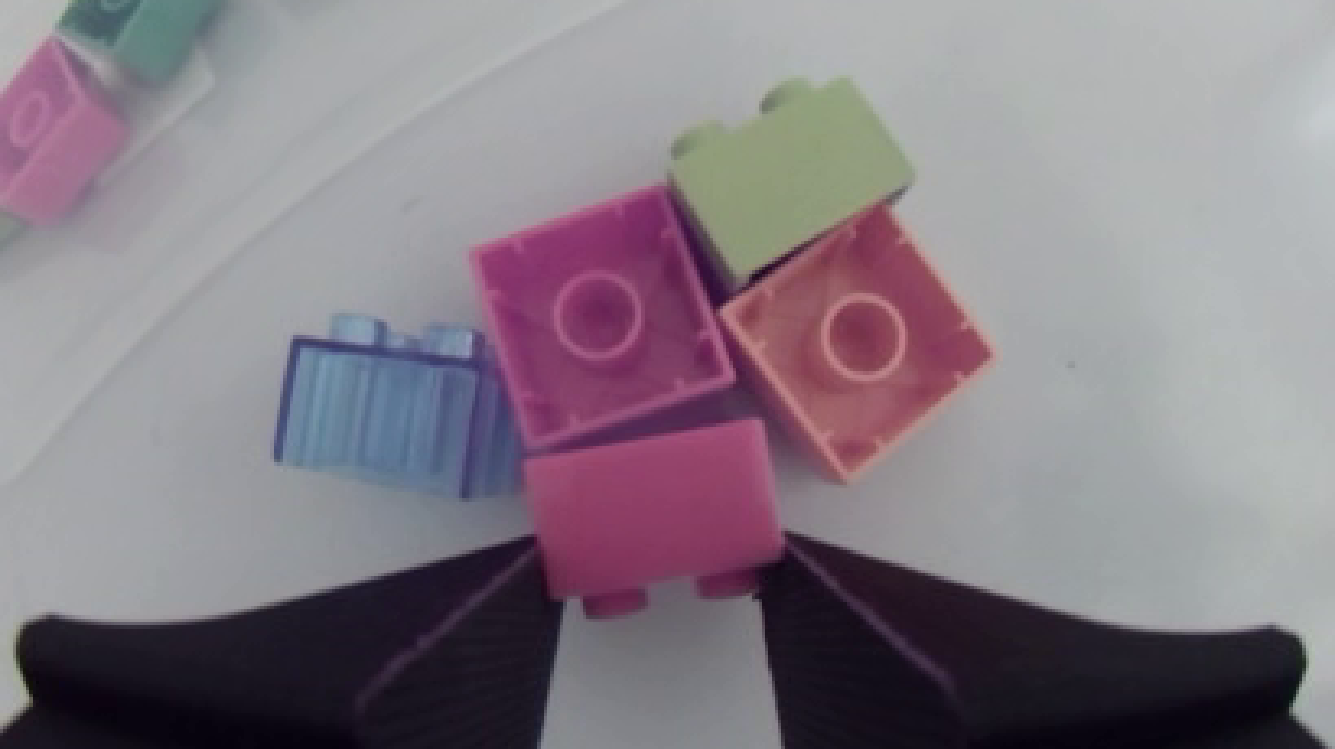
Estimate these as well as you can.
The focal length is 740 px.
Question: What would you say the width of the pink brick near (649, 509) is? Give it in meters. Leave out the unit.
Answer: 0.018

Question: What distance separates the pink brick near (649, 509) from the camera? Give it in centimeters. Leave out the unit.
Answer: 8.8

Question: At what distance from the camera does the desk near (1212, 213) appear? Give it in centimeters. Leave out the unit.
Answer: 12.9

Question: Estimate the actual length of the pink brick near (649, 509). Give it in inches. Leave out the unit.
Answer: 1.2

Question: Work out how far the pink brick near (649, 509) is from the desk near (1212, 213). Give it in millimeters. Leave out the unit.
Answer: 140

